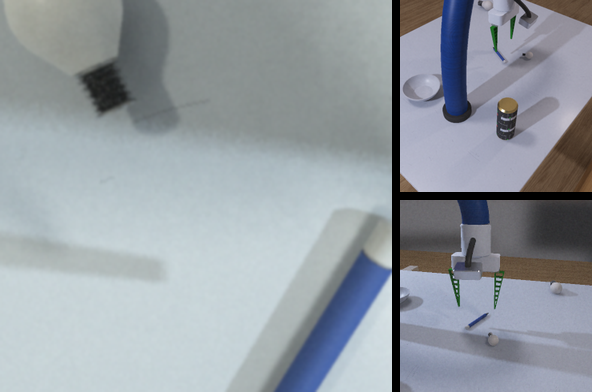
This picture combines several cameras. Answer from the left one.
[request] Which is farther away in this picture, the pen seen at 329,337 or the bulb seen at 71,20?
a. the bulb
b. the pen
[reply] b. the pen
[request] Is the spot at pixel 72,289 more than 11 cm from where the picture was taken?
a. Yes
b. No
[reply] a. Yes
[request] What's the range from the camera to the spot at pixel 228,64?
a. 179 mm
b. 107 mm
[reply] a. 179 mm
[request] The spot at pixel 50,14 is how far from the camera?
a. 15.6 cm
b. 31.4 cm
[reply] a. 15.6 cm
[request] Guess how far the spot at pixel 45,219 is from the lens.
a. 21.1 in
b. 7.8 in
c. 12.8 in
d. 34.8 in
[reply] b. 7.8 in
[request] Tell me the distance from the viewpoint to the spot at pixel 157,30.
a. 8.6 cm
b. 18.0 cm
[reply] b. 18.0 cm
